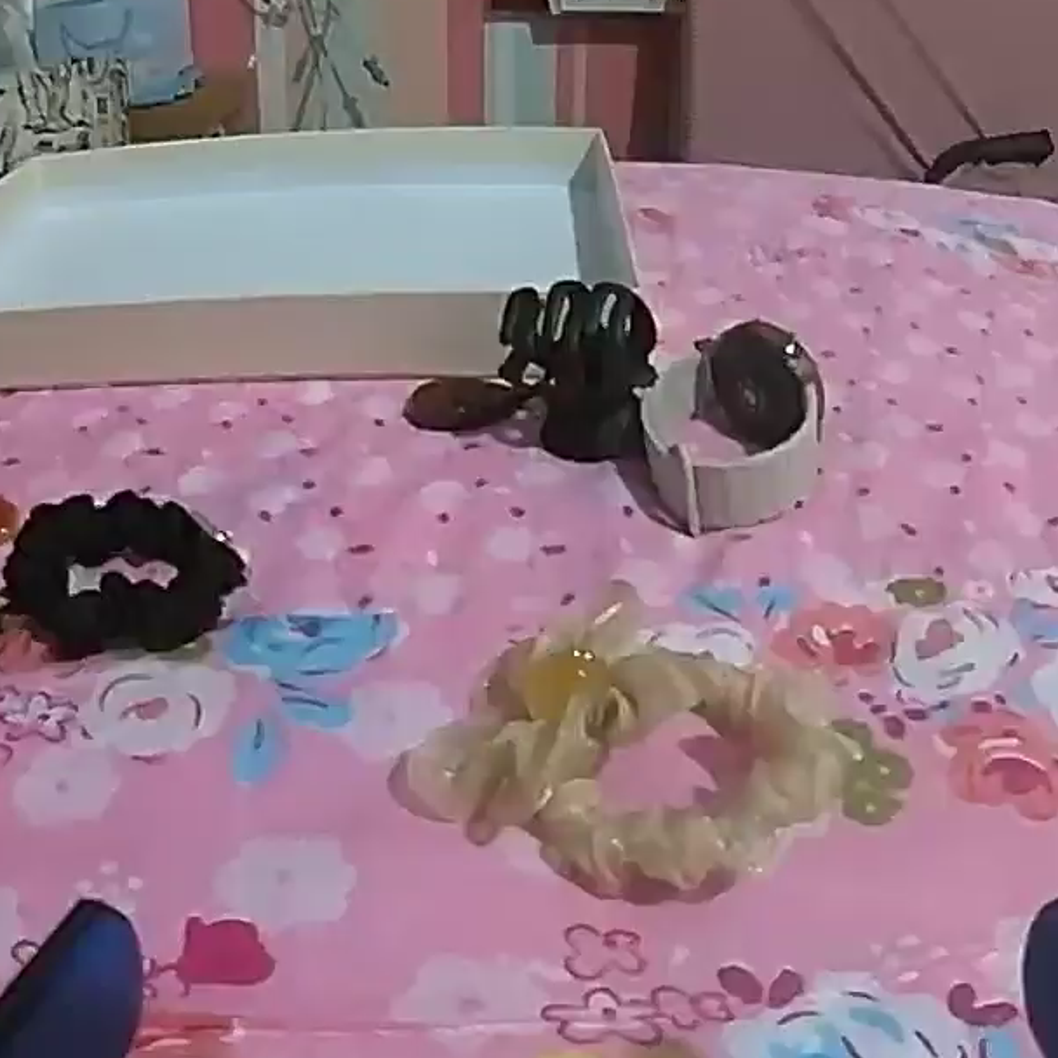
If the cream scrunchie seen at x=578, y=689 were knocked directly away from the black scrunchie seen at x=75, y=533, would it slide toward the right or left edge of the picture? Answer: Right
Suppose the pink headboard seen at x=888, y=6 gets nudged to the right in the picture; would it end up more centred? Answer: No
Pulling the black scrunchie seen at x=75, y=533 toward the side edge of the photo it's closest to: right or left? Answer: Left
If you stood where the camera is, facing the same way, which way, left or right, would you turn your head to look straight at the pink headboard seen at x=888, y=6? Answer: Right
